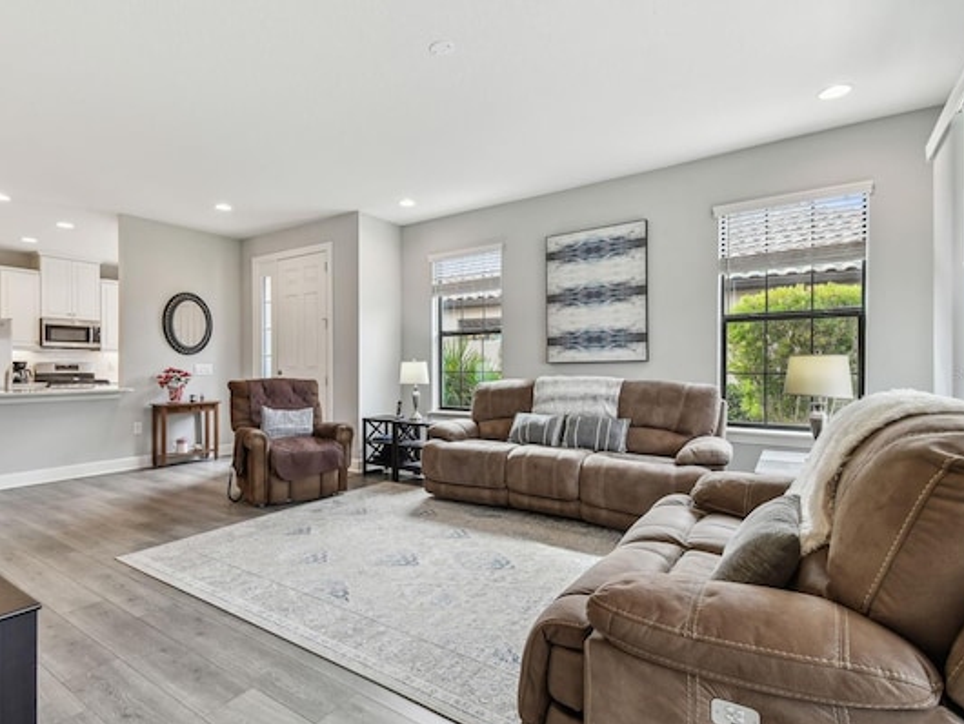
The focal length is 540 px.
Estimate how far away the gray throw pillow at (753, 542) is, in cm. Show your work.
Edge pixels: (782, 495), (782, 588)
Actual size ≈ 21.8 cm
Size in pixels = 588 - 495 = 93 px
Depth = focal length * actual size / size in pixels = 540 * 21.8 / 93 = 126.6 cm
